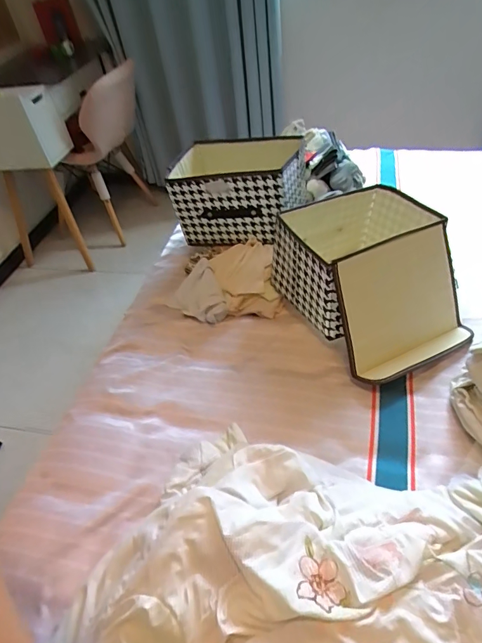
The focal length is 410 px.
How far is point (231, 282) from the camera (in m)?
0.840
